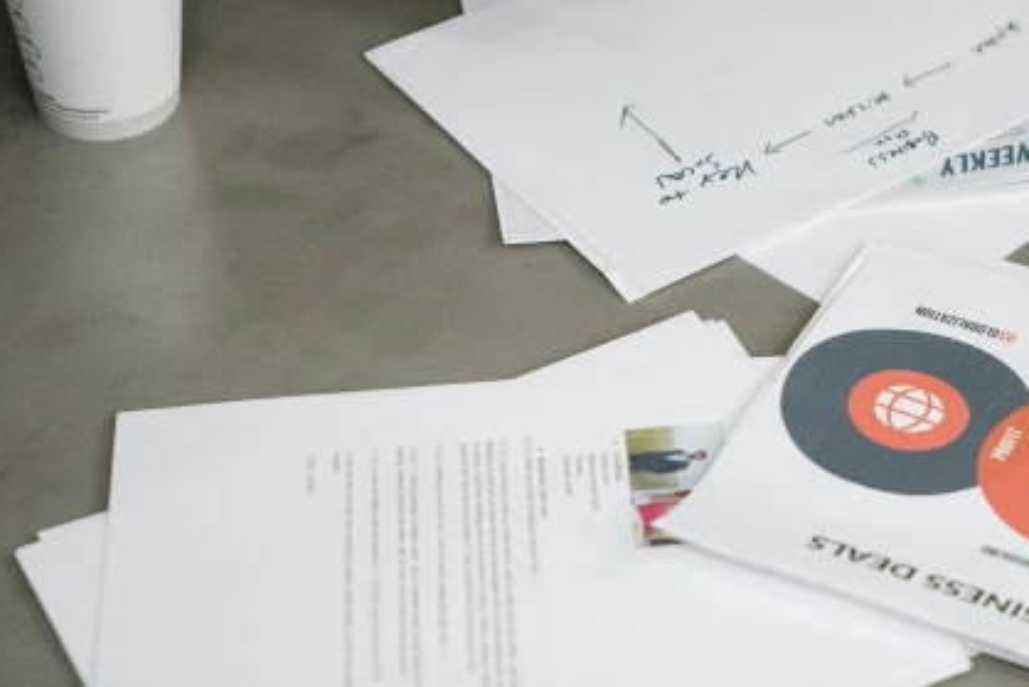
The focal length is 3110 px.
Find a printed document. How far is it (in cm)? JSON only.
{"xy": [459, 547], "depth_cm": 98.5}
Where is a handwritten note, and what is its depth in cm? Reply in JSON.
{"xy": [769, 77], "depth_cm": 119.4}
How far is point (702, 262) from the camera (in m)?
1.098
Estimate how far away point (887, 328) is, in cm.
106.3
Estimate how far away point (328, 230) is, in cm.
111.1
